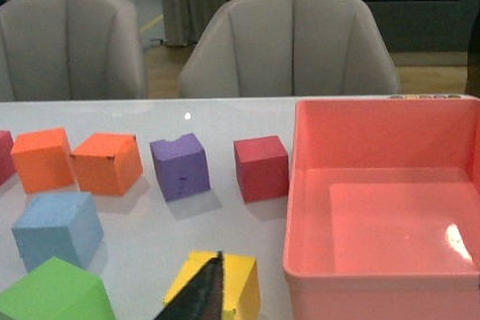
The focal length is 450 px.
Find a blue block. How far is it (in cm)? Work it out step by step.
Location: (59, 225)
Endpoints: (13, 233), (101, 229)
Size in the image = √((101 − 13)² + (233 − 229)²) = 88 px
Physical size ≈ 8.8 cm
Depth = focal length × physical size / size in the image = 450 × 8.8 / 88 = 45.0 cm
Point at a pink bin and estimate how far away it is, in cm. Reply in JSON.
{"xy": [406, 186], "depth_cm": 59.9}
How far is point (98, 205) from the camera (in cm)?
57.9
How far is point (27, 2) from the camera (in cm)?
104.8
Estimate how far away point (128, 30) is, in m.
1.024
